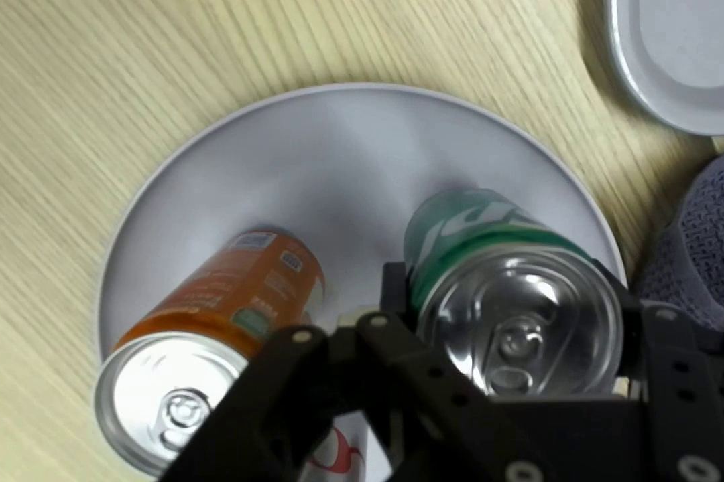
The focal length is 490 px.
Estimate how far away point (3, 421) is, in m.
0.27
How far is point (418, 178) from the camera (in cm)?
23.4
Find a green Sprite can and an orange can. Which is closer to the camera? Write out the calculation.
Green Sprite can: at (485, 228), depth ≈ 14.9 cm
Orange can: at (249, 288), depth ≈ 17.3 cm
Comparison: 14.9 < 17.3
Closer: green Sprite can
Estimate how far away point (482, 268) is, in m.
0.14
